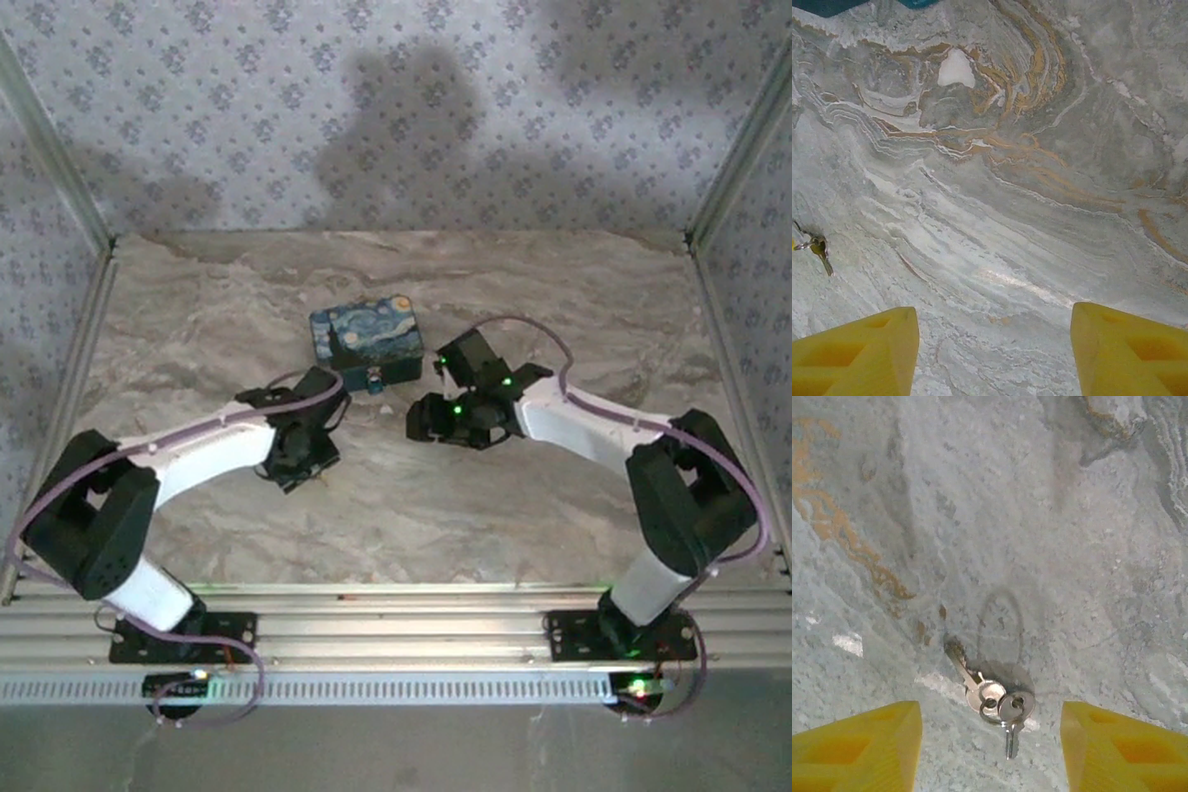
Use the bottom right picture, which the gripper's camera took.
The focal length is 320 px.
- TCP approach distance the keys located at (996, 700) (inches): 0.7
